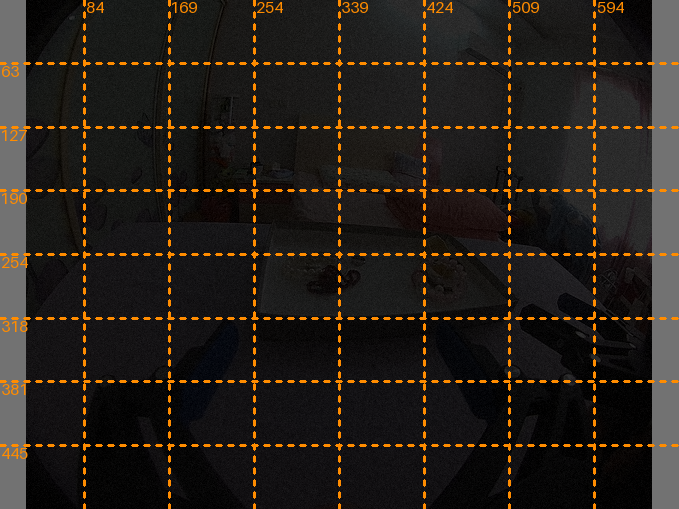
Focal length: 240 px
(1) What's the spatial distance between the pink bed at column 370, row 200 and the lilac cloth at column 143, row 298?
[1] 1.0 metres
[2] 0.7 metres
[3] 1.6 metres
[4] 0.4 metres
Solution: 3
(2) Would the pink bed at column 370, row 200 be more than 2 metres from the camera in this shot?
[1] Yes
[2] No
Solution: 2
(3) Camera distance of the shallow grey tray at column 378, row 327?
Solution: 0.2 metres
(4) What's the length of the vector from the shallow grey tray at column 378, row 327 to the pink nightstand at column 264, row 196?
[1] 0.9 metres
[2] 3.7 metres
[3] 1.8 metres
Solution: 3
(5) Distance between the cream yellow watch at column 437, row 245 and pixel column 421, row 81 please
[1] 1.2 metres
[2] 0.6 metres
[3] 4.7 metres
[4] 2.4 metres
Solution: 4
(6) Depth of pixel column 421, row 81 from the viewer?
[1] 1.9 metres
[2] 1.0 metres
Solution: 1
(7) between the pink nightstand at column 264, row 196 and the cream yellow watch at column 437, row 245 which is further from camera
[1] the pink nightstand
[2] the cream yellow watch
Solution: 1
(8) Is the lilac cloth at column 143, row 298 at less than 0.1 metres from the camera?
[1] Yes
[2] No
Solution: 2
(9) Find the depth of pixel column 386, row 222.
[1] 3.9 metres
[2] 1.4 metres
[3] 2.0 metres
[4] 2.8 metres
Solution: 2
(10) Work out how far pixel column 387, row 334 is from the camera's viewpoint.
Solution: 0.2 metres
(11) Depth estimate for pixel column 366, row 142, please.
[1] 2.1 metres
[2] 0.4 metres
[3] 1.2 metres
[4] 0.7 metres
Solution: 1
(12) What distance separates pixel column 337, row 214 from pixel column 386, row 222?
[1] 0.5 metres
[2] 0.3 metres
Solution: 2
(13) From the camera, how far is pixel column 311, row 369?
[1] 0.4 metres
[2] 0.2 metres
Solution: 2
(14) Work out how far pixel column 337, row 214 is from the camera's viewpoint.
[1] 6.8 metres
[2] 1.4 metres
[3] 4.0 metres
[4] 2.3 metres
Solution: 2
